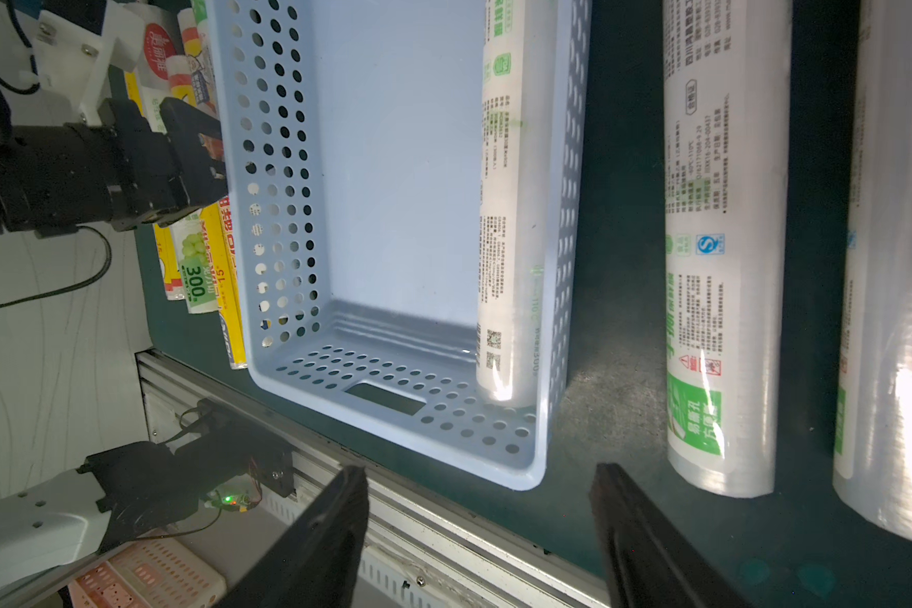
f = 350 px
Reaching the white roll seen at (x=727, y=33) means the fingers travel 0.101 m to the right, 0.114 m up and 0.113 m forward.
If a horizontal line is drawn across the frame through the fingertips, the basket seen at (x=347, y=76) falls above it.
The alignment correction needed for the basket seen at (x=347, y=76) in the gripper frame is 0.112 m to the left and 0.110 m up.
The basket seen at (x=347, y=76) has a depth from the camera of 0.291 m.
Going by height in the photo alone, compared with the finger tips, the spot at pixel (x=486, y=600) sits lower.
